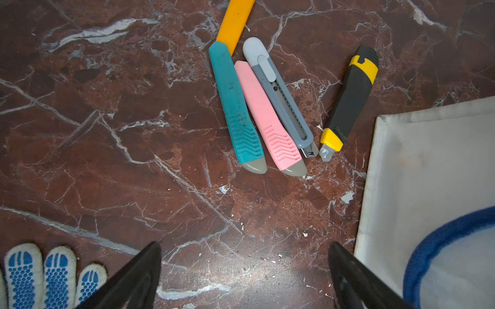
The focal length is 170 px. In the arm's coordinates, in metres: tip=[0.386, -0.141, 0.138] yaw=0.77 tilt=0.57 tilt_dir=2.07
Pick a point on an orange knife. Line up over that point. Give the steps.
Orange knife: pixel (235, 21)
Where the gripper would land: (229, 205)
Gap right in the image ≈ 0.004 m
Gap up in the image ≈ 0.216 m
Image right, in the arm's axes = (cos(yaw), sin(yaw)) = (cos(0.77), sin(0.77)) = (0.718, 0.696)
Image up, in the arm's axes = (-sin(yaw), cos(yaw)) = (-0.696, 0.718)
Move = gap right * image right + gap up * image up = 0.004 * (0.718, 0.696) + 0.216 * (-0.696, 0.718) = (-0.147, 0.158) m
New position = tip + move = (0.386, -0.141) + (-0.147, 0.158) = (0.239, 0.017) m
Length of the move = sqrt((-0.147)^2 + 0.158^2) = 0.216 m
Lined up to begin with (within 0.02 m)? 0.216 >= 0.02, so no
